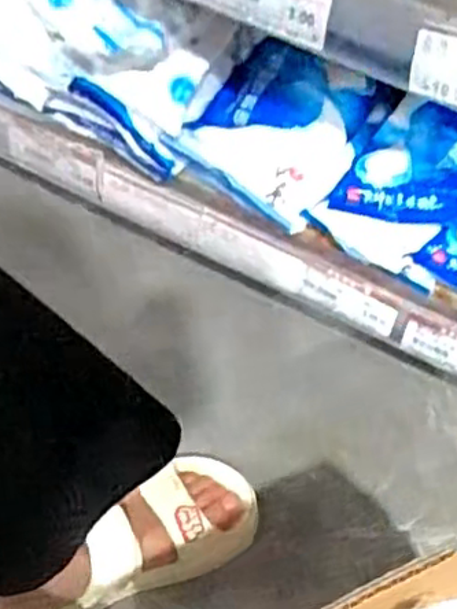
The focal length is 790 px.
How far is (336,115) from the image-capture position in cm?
65.6

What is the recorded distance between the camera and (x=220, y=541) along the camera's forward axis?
0.637 metres

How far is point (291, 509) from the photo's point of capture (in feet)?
2.235

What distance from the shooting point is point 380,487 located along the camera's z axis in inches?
26.65

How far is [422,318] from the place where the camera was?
0.616 meters

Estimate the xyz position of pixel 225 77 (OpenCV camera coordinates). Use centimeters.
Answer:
(0.1, -17.1, 67.9)

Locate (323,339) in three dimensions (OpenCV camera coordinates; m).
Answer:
(0.090, 0.034, 0.758)

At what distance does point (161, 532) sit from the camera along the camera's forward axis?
0.612 metres

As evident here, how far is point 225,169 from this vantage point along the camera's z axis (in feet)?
2.139

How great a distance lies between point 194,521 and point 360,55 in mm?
353

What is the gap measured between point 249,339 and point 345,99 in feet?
0.763

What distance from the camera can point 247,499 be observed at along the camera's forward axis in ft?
2.144

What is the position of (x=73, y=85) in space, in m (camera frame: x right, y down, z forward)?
(-0.114, -0.159, 0.673)

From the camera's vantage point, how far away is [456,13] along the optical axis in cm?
47.2

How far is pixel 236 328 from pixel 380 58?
33.4cm
